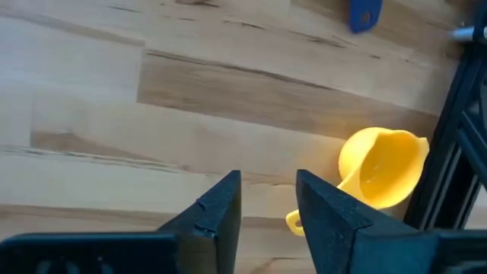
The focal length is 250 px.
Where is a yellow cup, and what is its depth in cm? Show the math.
Position in the image: (383, 153)
Edge pixels: (340, 153), (419, 179)
Size in pixels = sqrt((419 - 340)^2 + (179 - 153)^2) = 83 px
True size: about 7.7 cm
Distance = focal length * true size / size in pixels = 250 * 7.7 / 83 = 23.2 cm
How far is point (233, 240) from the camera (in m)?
0.081
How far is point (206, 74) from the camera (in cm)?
19.4
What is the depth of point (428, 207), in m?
0.284
